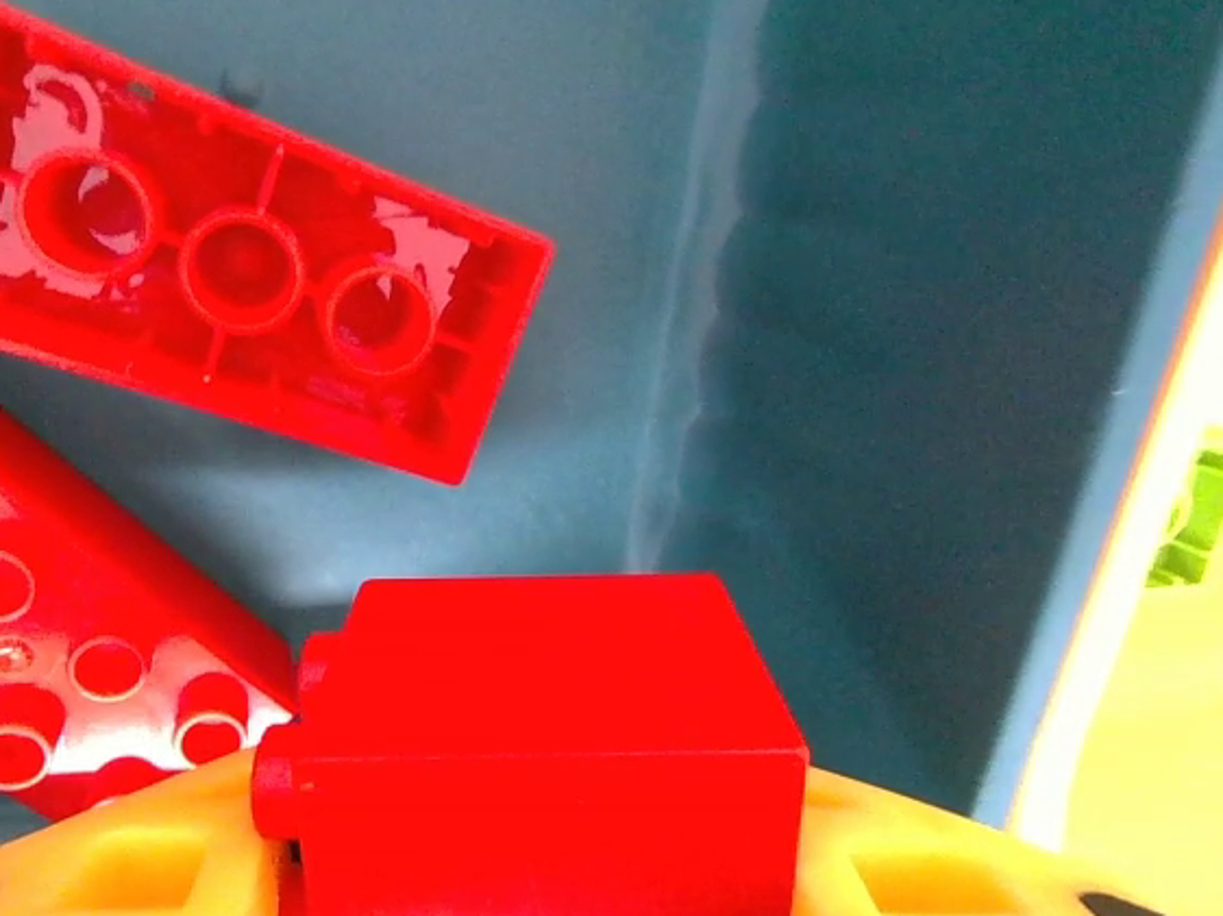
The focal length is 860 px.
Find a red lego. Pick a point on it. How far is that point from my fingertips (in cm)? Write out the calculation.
Where the fingertips would meet: pixel (526, 793), depth: about 9.4 cm
Red lego: pixel (103, 223), depth: about 9.3 cm
Ahead = object depth - fingertip depth = 9.3 - 9.4 = -0.1 cm
Right of the fingertips: about -4.6 cm
Down from the fingertips: about -6.2 cm
Distance = sqrt(ahead^2 + right^2 + down^2) = sqrt((-0.1)^2 + (-4.6)^2 + (-6.2)^2) = 7.7 cm
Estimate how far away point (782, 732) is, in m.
0.062
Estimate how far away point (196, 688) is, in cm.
10.9
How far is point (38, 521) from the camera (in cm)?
9.7
